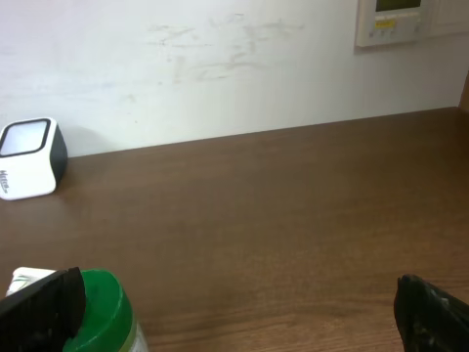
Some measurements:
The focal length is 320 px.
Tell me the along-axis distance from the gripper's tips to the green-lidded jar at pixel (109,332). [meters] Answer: 0.060 m
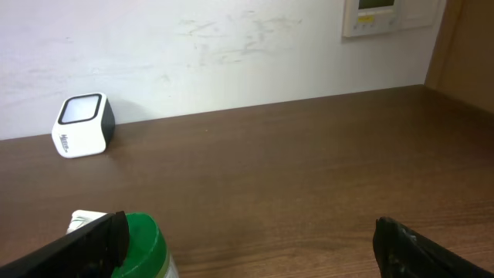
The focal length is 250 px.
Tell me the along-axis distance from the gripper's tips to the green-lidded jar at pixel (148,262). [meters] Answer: 0.060 m
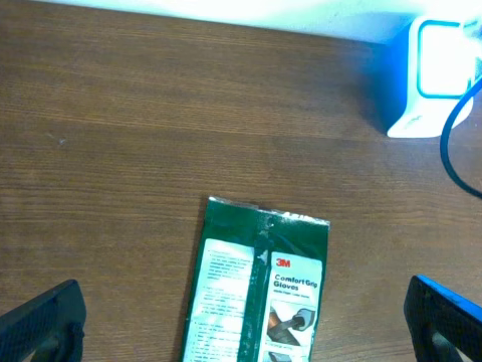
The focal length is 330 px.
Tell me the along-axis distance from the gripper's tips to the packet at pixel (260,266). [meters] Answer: 0.197 m
